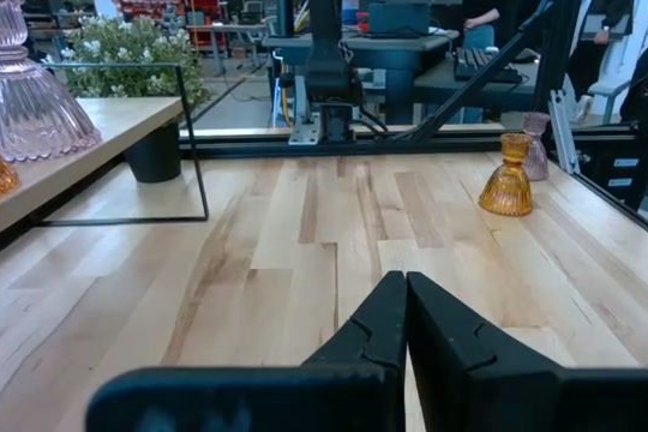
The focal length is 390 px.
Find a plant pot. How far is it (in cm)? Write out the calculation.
Position in the image: (153, 156)
Opposite edges: (132, 170), (178, 146)
Size in the image = √((178 - 132)² + (170 - 146)²) = 52 px
Real size ≈ 7.2 cm
Depth = focal length × real size / size in the image = 390 × 7.2 / 52 = 54.0 cm
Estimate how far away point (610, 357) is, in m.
0.292
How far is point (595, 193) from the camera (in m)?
0.540
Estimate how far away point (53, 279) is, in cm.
37.4
